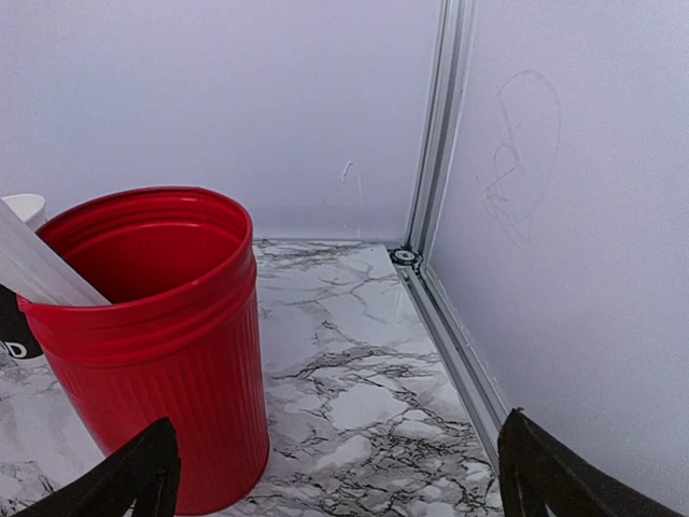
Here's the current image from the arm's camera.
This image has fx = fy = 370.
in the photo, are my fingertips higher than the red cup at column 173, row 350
No.
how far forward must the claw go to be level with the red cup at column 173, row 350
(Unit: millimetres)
That'd be 25 millimetres.
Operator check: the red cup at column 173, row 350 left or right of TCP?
The answer is left.
